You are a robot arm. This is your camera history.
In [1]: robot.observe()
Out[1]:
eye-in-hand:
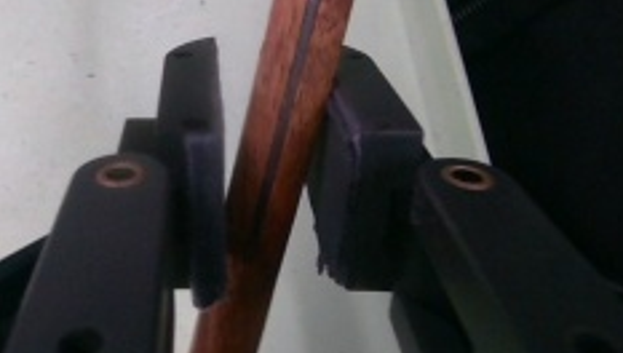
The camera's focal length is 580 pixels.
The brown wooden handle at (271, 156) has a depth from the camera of 0.08 m.
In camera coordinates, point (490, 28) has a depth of 0.19 m.
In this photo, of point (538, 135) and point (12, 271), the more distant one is point (538, 135).
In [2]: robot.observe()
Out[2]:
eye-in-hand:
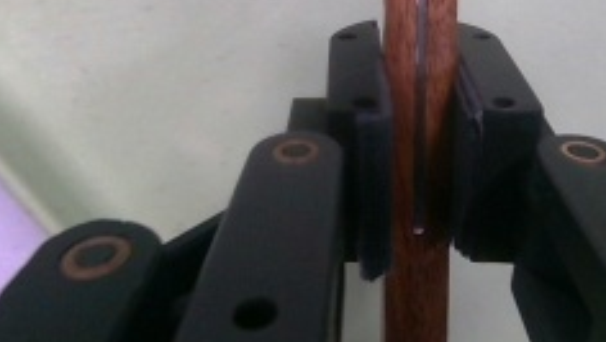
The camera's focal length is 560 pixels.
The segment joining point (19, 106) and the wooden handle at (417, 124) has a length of 0.08 m.
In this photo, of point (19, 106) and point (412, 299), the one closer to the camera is point (412, 299).
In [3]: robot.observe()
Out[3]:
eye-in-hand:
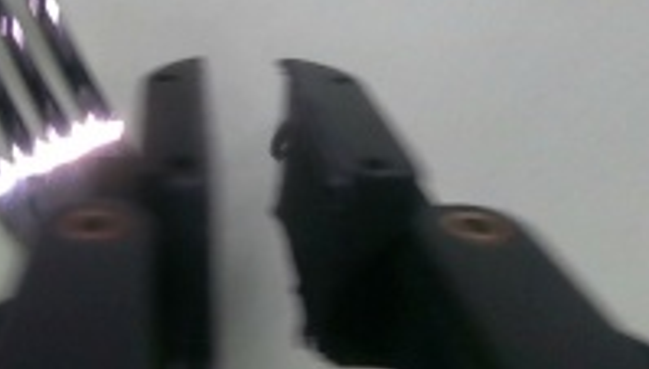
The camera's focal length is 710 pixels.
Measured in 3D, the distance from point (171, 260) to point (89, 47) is 0.05 m.
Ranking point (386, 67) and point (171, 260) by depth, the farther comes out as point (386, 67).
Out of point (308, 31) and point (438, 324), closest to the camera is point (438, 324).
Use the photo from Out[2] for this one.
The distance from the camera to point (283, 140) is 0.08 m.
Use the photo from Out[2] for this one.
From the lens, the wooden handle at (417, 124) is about 0.08 m away.
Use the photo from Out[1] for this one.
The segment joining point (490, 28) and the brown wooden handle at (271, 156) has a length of 0.13 m.
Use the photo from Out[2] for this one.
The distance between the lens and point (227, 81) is 0.12 m.
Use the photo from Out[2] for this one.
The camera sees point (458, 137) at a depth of 0.08 m.
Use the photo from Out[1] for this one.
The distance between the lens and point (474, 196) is 0.07 m.
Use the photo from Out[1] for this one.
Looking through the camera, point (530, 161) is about 0.19 m away.
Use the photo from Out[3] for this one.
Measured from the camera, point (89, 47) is 0.11 m away.
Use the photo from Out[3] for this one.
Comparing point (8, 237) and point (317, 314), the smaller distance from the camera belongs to point (317, 314).
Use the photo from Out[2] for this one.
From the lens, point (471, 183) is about 0.08 m away.
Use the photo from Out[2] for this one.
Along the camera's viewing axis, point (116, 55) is 0.12 m out.
